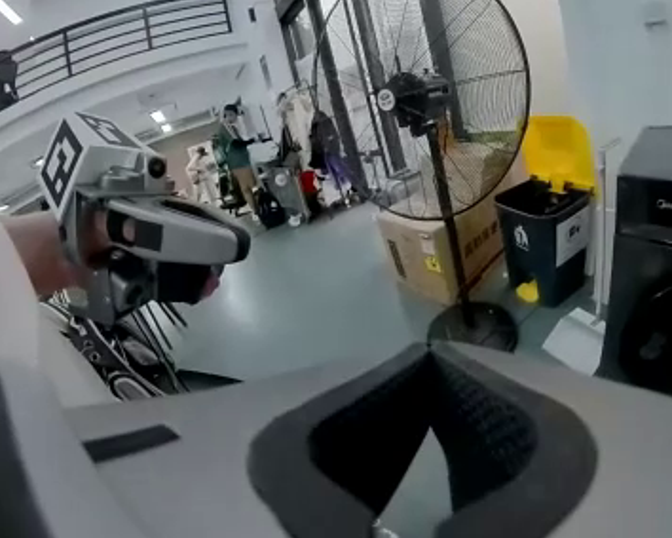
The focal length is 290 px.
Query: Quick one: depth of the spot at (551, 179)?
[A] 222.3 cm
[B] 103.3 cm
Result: B
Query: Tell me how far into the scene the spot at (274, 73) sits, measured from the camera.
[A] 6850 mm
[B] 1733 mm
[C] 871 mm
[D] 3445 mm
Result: D
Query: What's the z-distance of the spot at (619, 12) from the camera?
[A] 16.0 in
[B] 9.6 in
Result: A
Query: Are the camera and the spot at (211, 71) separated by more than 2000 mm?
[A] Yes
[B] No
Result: A
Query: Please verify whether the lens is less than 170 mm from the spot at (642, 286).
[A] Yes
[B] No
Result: B
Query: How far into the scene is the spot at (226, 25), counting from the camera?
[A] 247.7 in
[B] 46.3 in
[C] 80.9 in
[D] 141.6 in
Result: D
